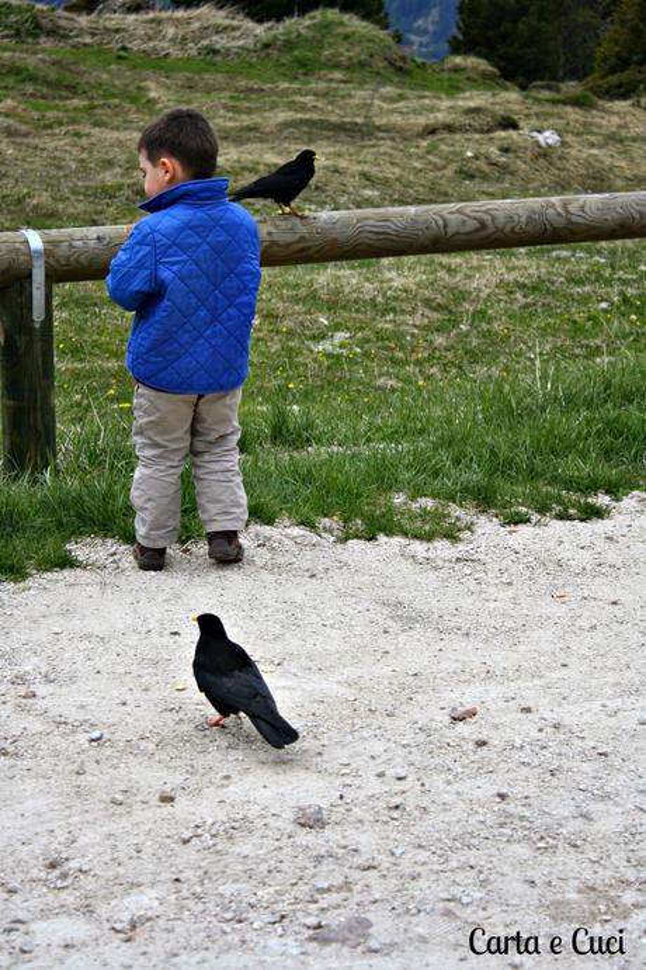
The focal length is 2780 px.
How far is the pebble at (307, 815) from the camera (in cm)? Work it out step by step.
Endpoints: (293, 819), (326, 819)
Real span ≈ 8.5 cm
Span in the image = 326 - 293 = 33 px
Distance = focal length * real span / span in the image = 2780 * 8.5 / 33 = 716.1 cm
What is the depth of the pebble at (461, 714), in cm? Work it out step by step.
Endpoints: (449, 717), (477, 712)
Real span ≈ 8.7 cm
Span in the image = sqrt((477 - 449)^2 + (717 - 712)^2) = 28 px
Distance = focal length * real span / span in the image = 2780 * 8.7 / 28 = 863.8 cm
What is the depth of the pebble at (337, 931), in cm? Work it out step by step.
Endpoints: (308, 939), (372, 923)
Real span ≈ 14.8 cm
Span in the image = sqrt((372 - 308)^2 + (939 - 923)^2) = 66 px
Distance = focal length * real span / span in the image = 2780 * 14.8 / 66 = 623.4 cm
